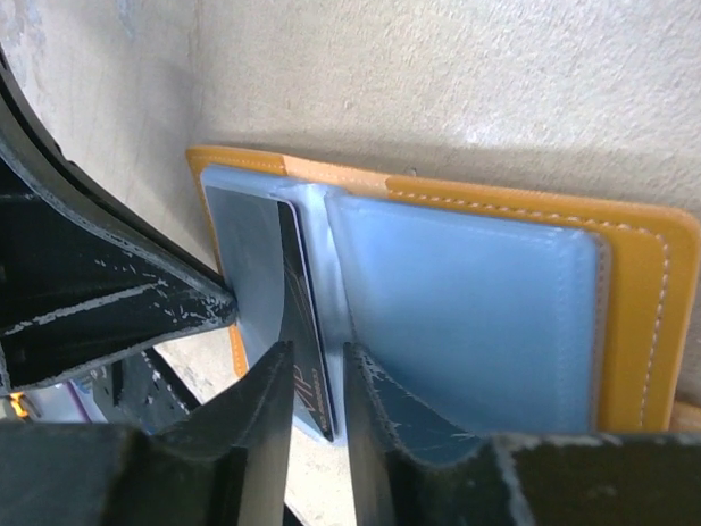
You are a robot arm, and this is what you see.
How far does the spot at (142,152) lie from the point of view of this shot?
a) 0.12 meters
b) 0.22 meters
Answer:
b) 0.22 meters
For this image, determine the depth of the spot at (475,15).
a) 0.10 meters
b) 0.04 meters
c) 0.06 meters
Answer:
a) 0.10 meters
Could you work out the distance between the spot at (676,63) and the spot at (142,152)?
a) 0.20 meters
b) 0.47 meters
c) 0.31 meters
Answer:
a) 0.20 meters
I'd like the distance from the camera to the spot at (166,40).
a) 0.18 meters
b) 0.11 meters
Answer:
a) 0.18 meters
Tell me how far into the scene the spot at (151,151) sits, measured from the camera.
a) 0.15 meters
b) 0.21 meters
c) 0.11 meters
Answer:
b) 0.21 meters
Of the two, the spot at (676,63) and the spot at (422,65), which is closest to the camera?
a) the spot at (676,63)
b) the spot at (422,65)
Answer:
a) the spot at (676,63)
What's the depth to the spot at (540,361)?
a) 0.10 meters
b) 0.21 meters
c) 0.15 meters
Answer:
a) 0.10 meters
